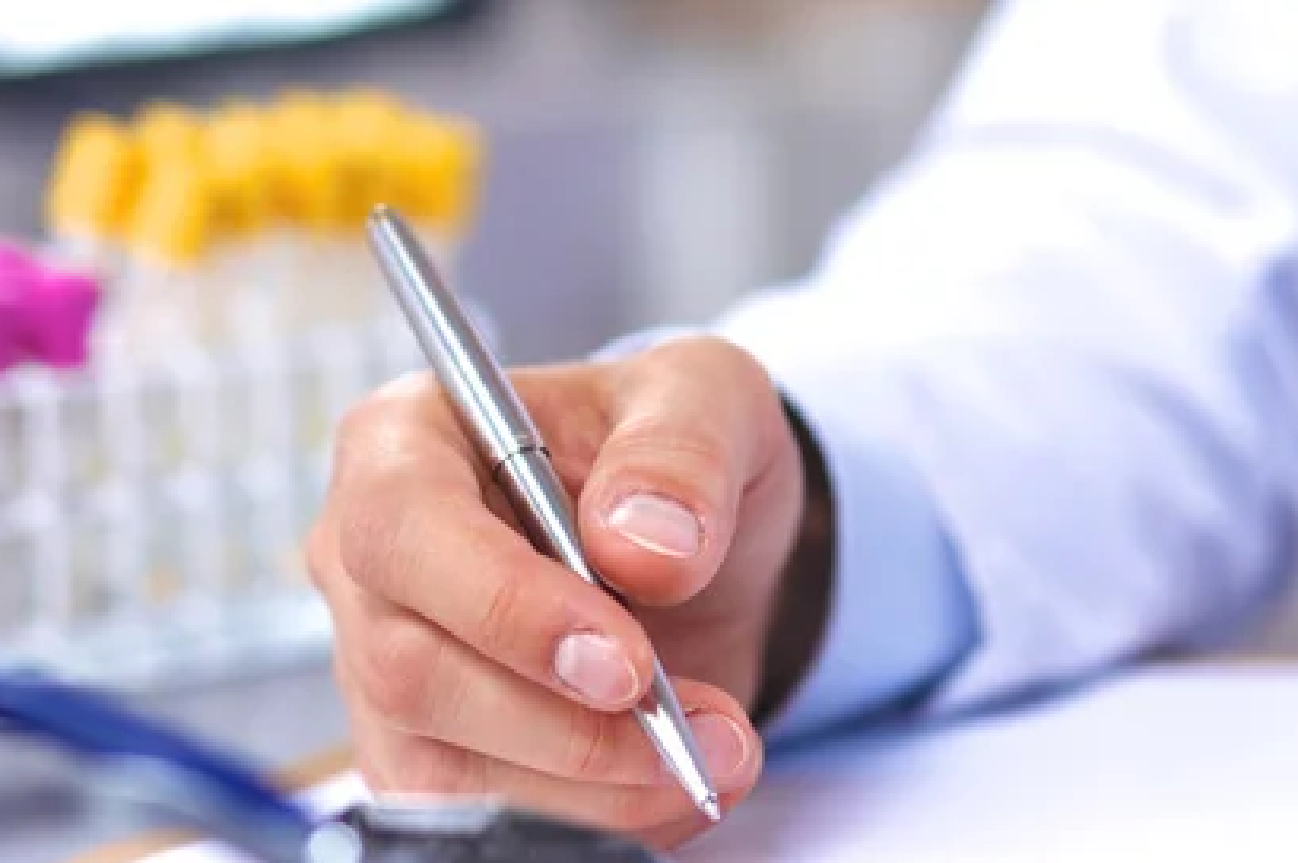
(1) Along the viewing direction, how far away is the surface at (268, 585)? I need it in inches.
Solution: Its depth is about 41.4in.
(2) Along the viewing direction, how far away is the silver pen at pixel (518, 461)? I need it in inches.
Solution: Its depth is about 25.6in.
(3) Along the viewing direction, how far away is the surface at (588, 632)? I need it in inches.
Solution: Its depth is about 24.5in.
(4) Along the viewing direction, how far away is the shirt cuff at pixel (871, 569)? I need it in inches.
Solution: Its depth is about 30.7in.
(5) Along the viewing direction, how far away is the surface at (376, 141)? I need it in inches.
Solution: Its depth is about 43.7in.
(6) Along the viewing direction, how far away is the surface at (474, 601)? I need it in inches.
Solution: Its depth is about 25.2in.
